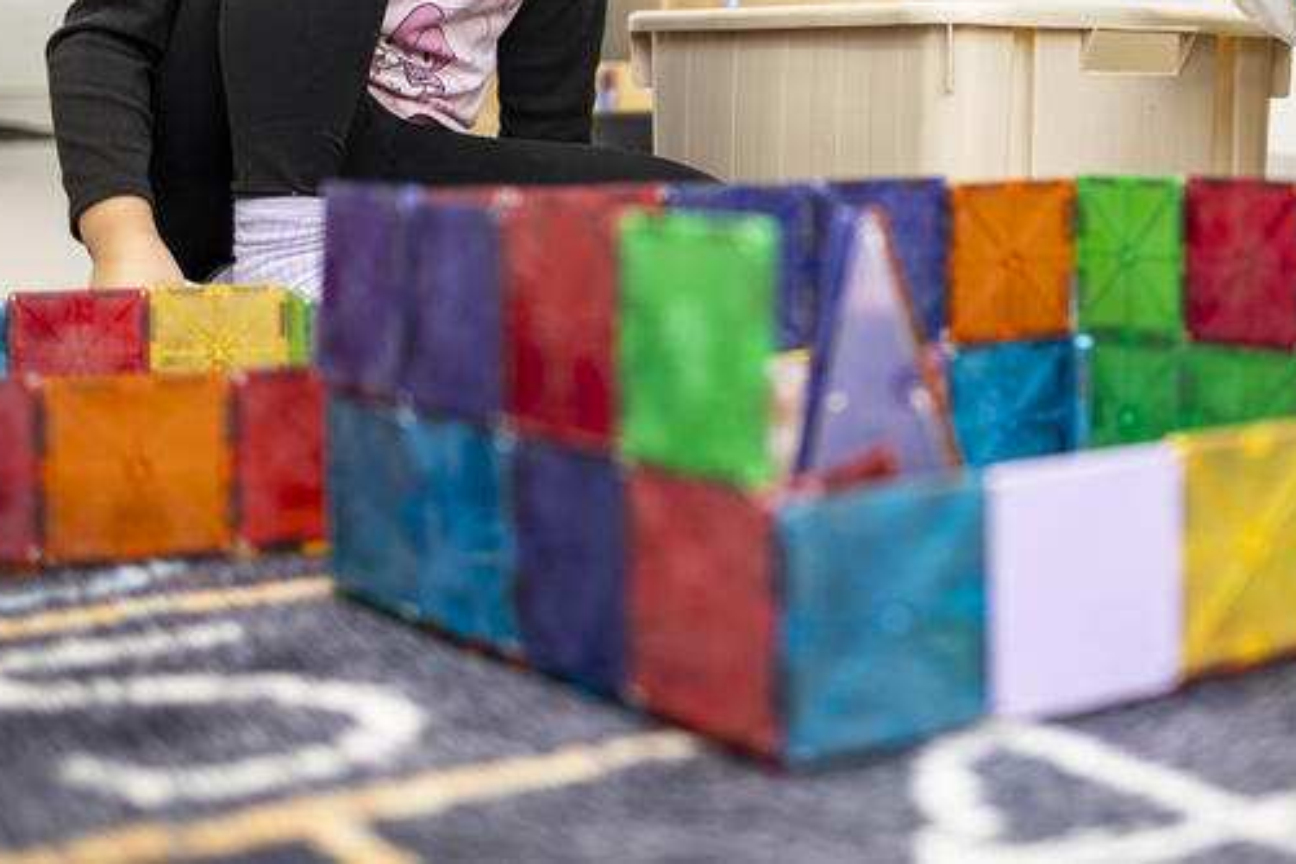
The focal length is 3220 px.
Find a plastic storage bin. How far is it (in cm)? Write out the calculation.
Pixel: (961, 91)
Edge pixels: (640, 81), (1281, 91)
Span in pixels = sqrt((1281 - 640)^2 + (91 - 81)^2) = 641 px
Physical span ≈ 45.8 cm
Distance from the camera = focal length * physical span / span in pixels = 3220 * 45.8 / 641 = 230.1 cm
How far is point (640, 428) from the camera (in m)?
1.186
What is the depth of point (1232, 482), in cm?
122.5
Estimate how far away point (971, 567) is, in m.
1.175
